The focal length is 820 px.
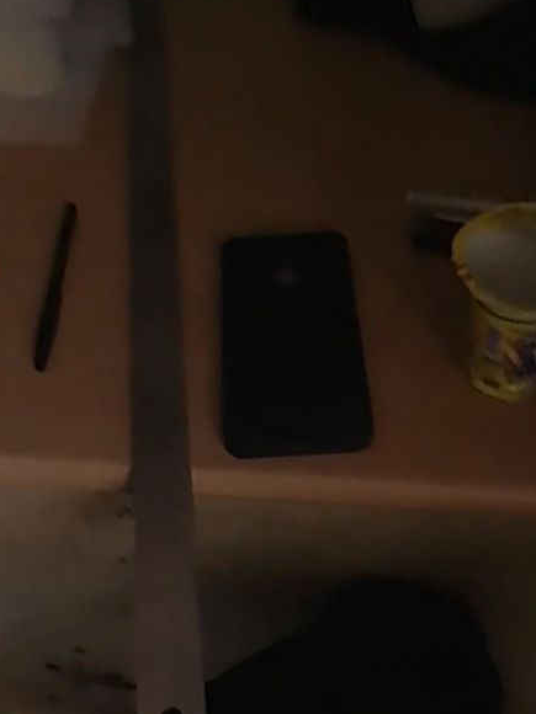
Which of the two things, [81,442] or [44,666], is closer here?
[81,442]

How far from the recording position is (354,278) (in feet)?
1.690

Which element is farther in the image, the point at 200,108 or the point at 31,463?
the point at 200,108

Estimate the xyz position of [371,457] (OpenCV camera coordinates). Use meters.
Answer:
(0.054, 0.053, 0.427)

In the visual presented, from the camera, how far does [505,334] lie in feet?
1.326

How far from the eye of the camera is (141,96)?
2.325 ft

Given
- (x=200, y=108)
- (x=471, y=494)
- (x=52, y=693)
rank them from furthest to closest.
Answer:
(x=52, y=693)
(x=200, y=108)
(x=471, y=494)

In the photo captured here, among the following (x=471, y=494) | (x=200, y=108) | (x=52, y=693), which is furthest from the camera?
(x=52, y=693)

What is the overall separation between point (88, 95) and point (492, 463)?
450 mm

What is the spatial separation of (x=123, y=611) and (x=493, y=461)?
1.128ft

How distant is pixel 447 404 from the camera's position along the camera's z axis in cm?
44.3

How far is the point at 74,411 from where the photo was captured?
1.464ft

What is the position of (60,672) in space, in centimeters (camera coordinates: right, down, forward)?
(-20.2, 30.7, 76.1)

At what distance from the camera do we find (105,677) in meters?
0.751

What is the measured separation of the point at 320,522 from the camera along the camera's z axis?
1.599 feet

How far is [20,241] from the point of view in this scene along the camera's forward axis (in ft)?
1.779

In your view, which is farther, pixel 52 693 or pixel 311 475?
pixel 52 693

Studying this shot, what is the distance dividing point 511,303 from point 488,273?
0.024 metres

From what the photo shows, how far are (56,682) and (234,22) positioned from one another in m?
0.632

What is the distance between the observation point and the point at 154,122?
0.704m

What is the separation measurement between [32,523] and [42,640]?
24.6 cm

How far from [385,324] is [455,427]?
0.082m

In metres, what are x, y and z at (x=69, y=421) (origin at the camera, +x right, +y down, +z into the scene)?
(-0.107, 0.036, 0.442)
